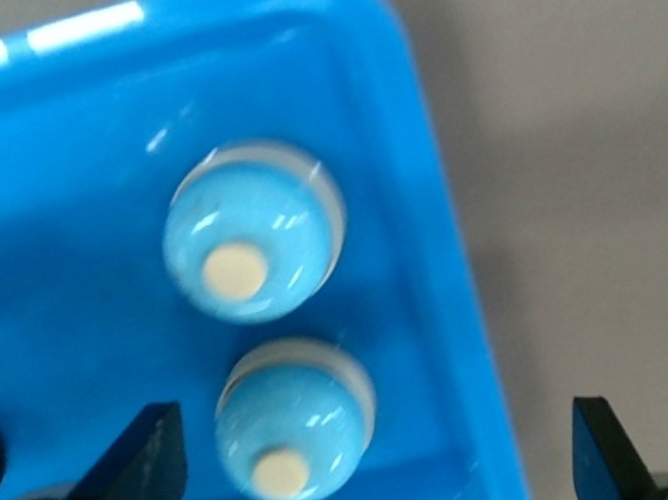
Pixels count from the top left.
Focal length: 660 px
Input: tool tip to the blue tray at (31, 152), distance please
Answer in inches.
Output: ~6.9 in
